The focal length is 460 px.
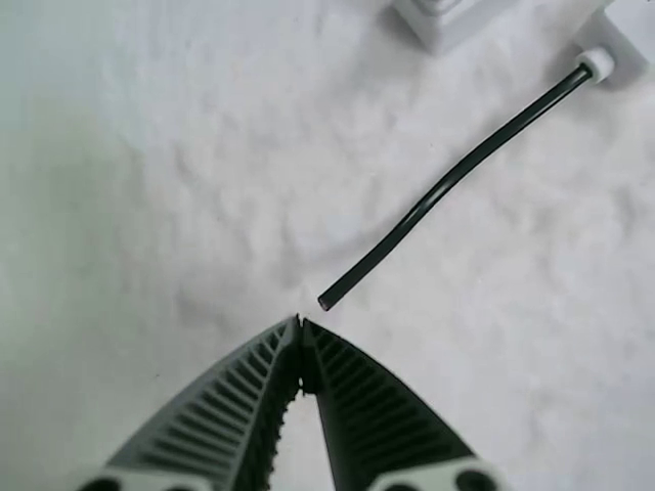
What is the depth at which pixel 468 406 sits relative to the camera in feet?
0.48

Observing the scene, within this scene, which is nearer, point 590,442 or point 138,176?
point 590,442

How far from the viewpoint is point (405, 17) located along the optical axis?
0.503 ft

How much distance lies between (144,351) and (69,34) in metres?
0.12

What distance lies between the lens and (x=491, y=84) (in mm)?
151

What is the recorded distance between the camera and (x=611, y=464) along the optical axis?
14.2 cm

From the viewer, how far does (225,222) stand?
16.0cm

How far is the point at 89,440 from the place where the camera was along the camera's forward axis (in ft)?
0.54

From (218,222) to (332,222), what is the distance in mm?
39

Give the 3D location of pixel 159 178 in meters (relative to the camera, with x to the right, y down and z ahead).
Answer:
(-0.056, -0.022, 0.164)

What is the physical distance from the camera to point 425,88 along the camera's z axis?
0.15m

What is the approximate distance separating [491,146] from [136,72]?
12.5 centimetres

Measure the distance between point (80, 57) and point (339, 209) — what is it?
0.359 ft

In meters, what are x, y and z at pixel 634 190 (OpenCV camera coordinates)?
(0.098, -0.015, 0.144)

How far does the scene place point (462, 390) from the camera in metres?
0.15

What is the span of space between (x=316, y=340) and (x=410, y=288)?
0.156ft

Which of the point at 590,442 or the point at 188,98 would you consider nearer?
the point at 590,442

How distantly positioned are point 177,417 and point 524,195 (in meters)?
0.12

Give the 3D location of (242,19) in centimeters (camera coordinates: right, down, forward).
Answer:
(-2.6, -7.6, 16.2)

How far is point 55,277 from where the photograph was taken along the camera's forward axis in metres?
0.17
